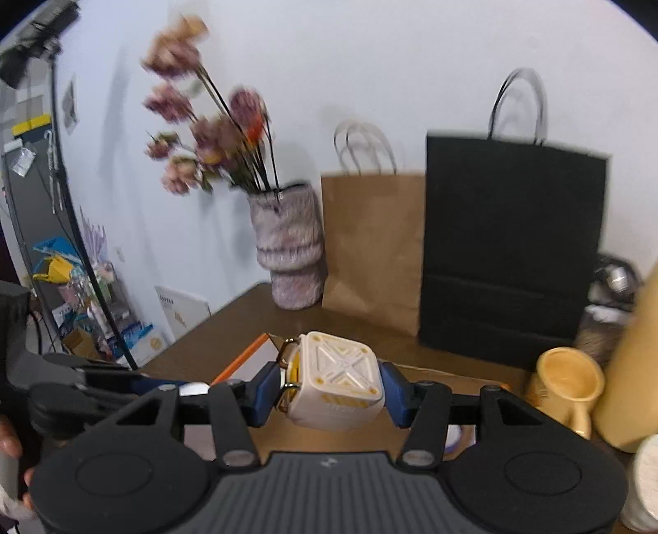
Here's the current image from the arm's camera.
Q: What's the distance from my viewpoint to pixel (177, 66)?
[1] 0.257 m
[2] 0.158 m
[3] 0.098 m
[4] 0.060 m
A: 1
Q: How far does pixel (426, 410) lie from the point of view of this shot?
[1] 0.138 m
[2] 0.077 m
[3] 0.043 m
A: 2
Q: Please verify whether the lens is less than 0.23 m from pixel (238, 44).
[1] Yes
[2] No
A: 2
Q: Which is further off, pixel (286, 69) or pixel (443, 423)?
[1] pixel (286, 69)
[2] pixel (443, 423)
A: 1
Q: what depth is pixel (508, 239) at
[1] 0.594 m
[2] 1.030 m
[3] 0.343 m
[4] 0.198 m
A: 3
